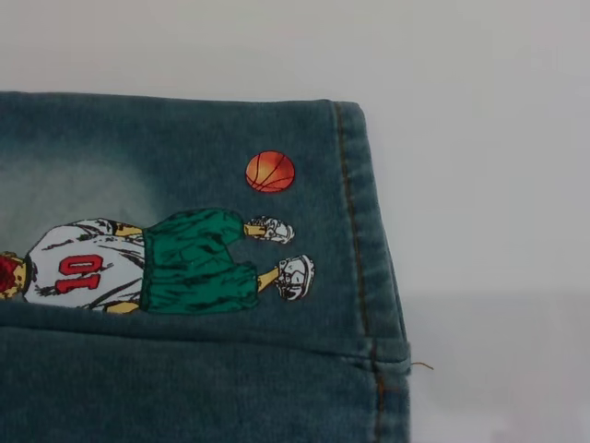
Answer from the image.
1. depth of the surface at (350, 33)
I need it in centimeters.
36.8 cm
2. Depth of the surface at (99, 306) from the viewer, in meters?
0.266 m
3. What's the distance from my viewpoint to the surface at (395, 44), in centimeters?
36.4 cm
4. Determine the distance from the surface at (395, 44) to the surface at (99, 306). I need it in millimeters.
241 mm
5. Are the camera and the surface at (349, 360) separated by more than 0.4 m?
no
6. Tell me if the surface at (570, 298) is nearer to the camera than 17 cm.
no
